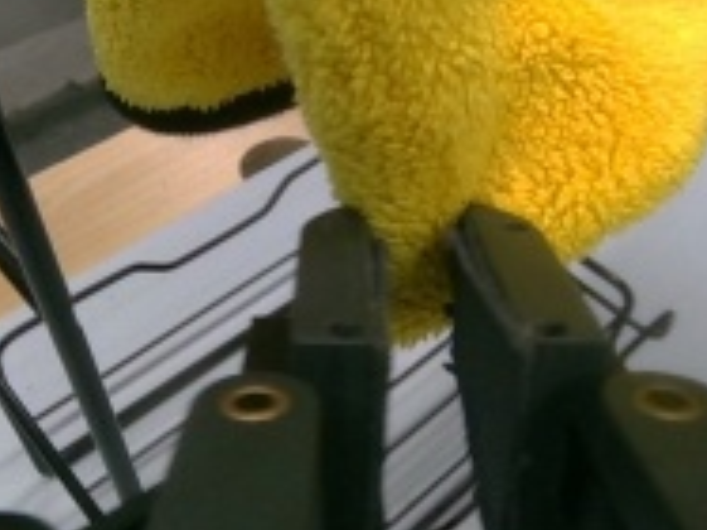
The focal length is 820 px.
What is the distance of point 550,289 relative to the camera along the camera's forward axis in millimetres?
86

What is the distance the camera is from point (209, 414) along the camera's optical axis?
0.232ft

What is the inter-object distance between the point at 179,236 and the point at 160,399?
0.298 ft

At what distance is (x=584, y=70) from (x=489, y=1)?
0.082ft

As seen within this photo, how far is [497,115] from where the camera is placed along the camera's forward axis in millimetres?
112

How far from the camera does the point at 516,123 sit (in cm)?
11.6

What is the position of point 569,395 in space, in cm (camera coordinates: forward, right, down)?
(7.8, 2.0, 1.2)

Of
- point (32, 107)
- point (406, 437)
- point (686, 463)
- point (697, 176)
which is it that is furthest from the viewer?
point (32, 107)

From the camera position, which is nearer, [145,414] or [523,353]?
[523,353]

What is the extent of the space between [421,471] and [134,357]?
124 mm

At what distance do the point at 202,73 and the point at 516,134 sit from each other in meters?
0.059

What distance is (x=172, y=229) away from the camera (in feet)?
1.271

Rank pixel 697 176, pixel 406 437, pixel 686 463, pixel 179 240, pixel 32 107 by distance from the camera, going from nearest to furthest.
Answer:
1. pixel 686 463
2. pixel 406 437
3. pixel 179 240
4. pixel 697 176
5. pixel 32 107

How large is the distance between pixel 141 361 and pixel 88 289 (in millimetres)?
47

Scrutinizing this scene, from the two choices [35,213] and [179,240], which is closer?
[35,213]

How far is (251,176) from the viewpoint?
0.444 m

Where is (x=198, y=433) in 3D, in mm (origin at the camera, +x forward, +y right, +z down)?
(68, -13, 14)

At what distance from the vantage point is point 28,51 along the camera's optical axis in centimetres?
155.4

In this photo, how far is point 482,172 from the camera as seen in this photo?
0.116m

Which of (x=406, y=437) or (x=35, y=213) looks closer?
(x=35, y=213)

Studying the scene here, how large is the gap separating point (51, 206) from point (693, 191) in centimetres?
33.0

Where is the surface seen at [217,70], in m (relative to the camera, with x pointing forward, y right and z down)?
(0.144, -0.024, -0.035)

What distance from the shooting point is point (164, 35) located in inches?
5.40
